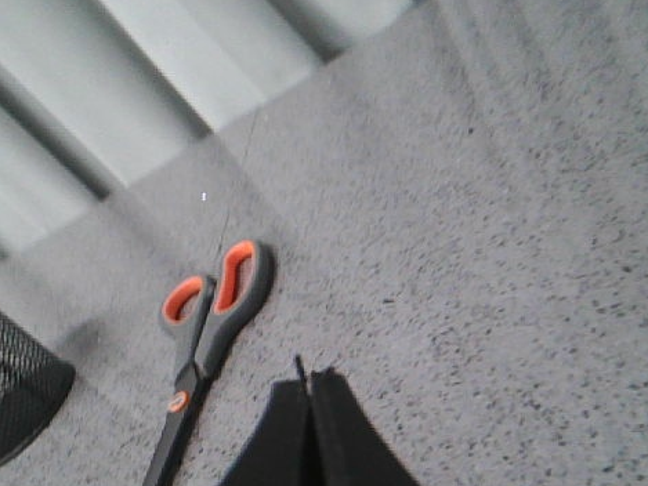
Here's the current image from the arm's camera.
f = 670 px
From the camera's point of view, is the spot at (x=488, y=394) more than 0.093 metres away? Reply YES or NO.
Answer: YES
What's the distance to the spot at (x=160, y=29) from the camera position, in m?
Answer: Close to 0.623 metres.
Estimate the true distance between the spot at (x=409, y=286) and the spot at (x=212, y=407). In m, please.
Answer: It comes to 0.110 metres.
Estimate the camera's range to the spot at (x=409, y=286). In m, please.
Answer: Somewhere near 0.299 metres.
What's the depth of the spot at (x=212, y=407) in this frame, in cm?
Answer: 32.0 centimetres or so.
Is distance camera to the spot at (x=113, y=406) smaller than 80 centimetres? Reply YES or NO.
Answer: YES
